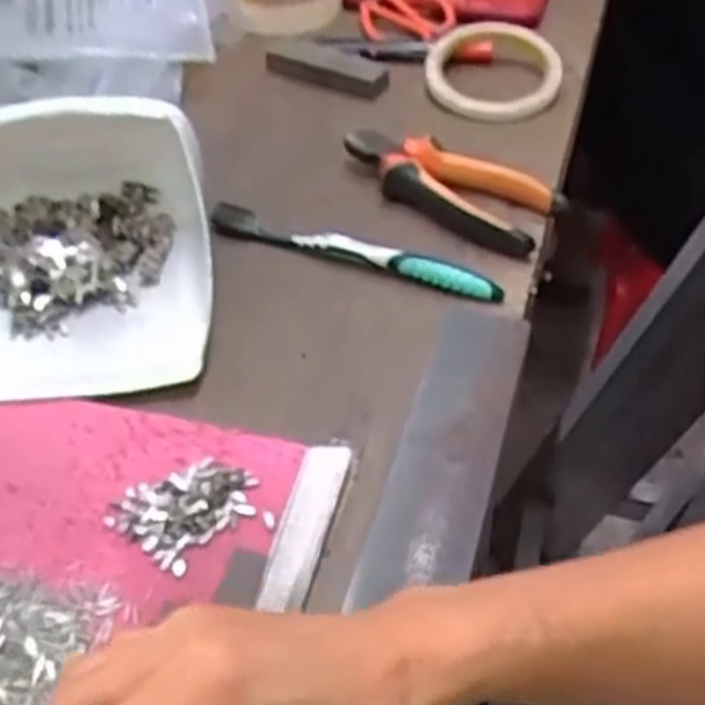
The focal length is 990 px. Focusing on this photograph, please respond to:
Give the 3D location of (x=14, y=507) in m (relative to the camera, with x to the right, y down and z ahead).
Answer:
(-0.157, 0.072, 0.456)

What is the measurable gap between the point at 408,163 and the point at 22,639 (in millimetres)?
370

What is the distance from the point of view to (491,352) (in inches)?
20.70

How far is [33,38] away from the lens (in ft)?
2.403

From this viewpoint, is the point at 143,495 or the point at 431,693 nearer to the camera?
the point at 431,693

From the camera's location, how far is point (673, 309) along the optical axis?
2.787 ft

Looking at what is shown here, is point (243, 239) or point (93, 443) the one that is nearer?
point (93, 443)

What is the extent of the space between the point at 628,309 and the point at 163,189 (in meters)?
1.030

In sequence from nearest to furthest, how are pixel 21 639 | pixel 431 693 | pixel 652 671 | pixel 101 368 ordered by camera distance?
1. pixel 431 693
2. pixel 652 671
3. pixel 21 639
4. pixel 101 368

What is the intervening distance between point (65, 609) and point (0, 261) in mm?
236

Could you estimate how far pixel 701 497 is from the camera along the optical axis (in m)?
0.631

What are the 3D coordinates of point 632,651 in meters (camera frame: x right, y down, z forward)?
(0.097, 0.104, 0.349)

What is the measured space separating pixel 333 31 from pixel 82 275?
35.6 cm

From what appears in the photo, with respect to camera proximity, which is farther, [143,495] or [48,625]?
[143,495]

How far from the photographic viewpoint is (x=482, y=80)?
77.7 cm

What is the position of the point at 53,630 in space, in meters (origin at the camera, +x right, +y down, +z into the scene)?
(-0.125, 0.116, 0.411)

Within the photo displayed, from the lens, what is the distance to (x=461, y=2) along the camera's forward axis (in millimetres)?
859

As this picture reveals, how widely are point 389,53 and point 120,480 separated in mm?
445

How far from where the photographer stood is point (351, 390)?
0.514 m

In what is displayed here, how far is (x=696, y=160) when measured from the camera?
1282 mm

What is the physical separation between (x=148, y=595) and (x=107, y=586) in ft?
0.060

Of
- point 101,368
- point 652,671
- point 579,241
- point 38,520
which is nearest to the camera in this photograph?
point 652,671

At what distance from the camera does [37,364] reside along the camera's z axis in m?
0.525
